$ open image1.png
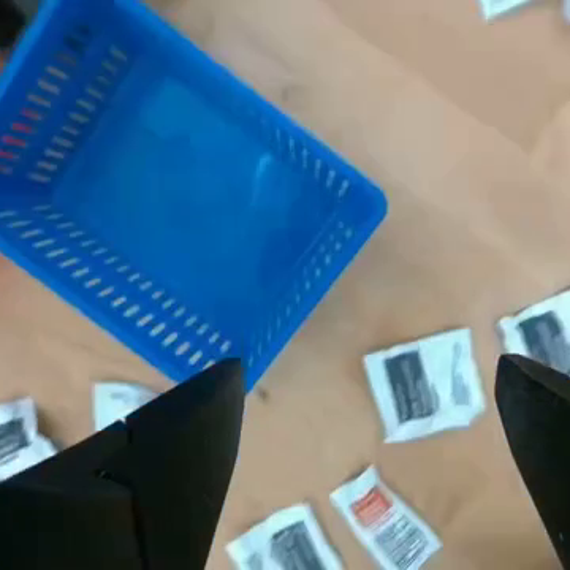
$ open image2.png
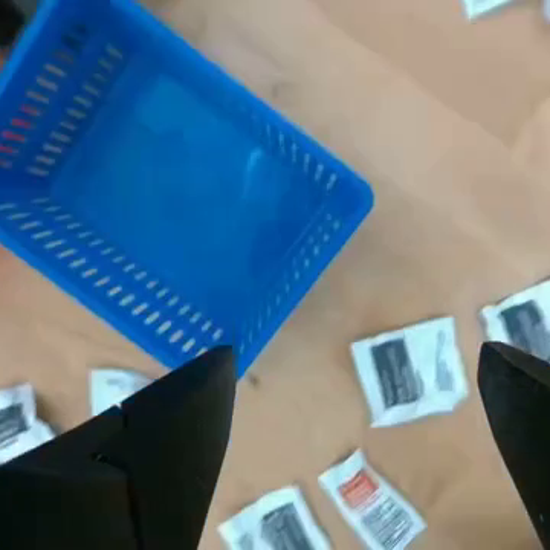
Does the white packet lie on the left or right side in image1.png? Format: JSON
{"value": "right"}
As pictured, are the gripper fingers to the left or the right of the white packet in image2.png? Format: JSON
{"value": "left"}
